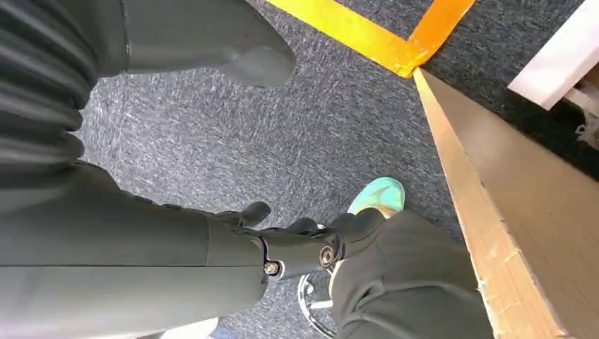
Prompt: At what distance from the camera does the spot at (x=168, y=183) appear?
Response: 88.0 cm.

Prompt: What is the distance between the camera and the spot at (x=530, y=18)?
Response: 49.6 cm.

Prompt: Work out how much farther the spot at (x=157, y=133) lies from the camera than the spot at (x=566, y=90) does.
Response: 41.6 cm.

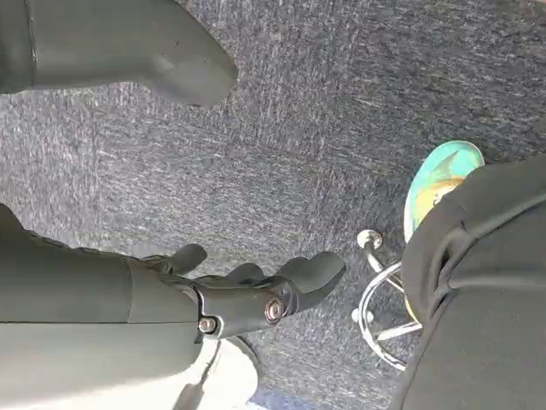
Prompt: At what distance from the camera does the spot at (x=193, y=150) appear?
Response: 73.9 cm.

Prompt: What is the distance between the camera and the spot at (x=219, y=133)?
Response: 70.8 cm.

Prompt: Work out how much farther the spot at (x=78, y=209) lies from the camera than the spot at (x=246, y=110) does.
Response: 22.3 cm.

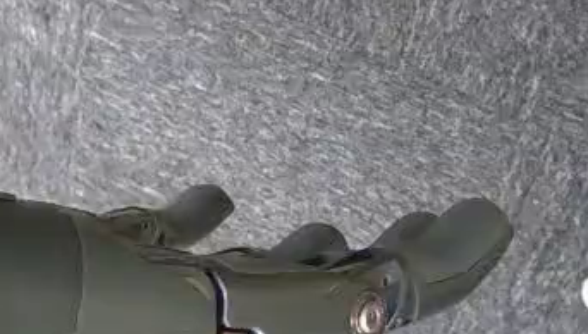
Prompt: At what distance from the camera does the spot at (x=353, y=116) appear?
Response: 73.6 cm.

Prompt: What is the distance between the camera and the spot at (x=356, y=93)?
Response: 72.2 cm.

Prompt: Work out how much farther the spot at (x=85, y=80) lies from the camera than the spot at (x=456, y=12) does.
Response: 23.7 cm.

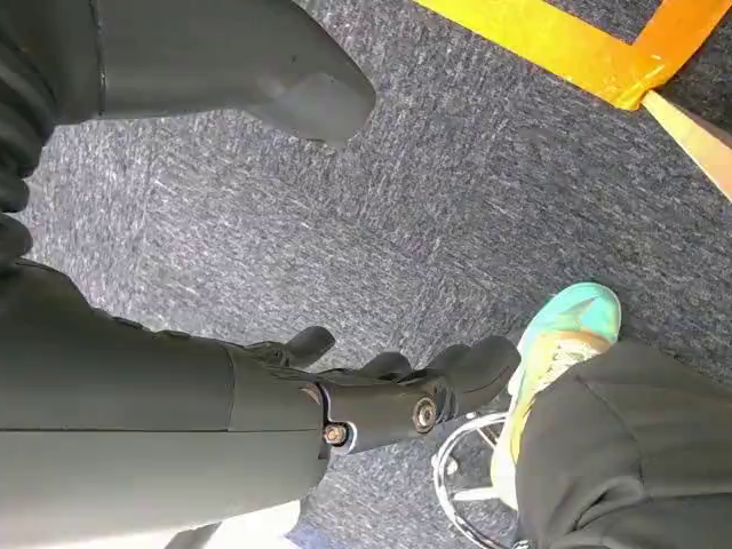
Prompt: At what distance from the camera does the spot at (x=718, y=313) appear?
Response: 58.6 cm.

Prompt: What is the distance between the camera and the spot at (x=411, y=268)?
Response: 72.4 cm.

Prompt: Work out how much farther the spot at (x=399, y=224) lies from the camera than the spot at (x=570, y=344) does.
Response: 12.9 cm.

